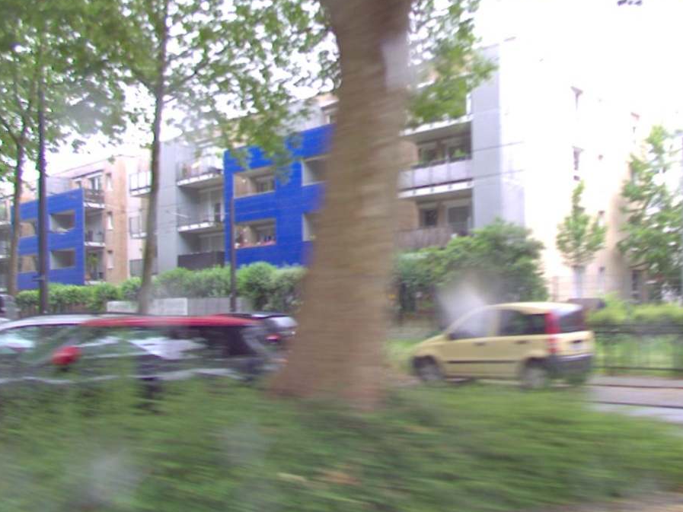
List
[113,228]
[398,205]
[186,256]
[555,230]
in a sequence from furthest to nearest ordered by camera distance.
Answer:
[113,228], [186,256], [398,205], [555,230]

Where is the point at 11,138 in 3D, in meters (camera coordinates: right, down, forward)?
(-14.24, -4.88, 35.25)

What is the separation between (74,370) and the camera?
6.65 metres

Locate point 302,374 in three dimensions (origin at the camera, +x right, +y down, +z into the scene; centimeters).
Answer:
(-28, 86, 566)

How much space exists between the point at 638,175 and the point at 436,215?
1163cm

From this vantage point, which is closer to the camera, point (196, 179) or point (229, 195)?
point (229, 195)

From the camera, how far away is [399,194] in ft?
120

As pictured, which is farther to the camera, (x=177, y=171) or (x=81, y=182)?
(x=81, y=182)

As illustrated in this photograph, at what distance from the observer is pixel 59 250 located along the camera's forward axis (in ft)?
202

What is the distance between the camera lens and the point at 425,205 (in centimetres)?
3610

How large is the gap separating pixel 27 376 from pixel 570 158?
3217 centimetres

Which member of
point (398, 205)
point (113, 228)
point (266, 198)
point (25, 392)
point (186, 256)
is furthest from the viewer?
point (113, 228)

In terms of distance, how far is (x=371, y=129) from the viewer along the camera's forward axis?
6000mm

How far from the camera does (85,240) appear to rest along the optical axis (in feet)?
188

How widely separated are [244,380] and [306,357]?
1.92 ft

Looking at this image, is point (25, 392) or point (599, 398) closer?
point (599, 398)

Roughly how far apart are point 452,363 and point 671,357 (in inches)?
380

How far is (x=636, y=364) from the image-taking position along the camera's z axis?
1412cm

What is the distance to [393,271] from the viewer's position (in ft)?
98.8

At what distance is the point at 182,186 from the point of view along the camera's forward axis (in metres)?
48.8

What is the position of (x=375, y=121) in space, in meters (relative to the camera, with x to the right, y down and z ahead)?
(0.28, -1.01, 5.99)

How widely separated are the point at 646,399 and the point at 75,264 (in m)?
55.9

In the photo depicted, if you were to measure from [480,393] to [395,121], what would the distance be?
2.32 m
